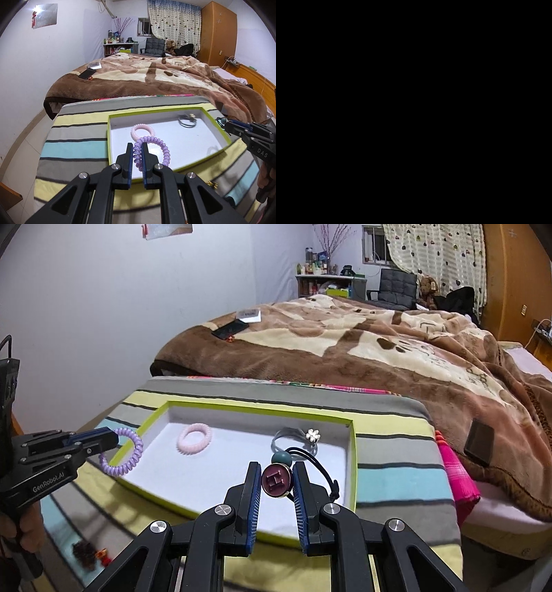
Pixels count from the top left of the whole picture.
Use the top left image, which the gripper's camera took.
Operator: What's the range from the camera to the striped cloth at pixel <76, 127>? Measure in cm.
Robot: ~24.8 centimeters
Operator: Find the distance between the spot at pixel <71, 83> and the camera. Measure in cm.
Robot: ~55.9 centimeters
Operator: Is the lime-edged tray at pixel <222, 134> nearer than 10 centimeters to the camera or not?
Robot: no
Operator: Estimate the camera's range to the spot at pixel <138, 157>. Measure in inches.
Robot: ~4.7 inches
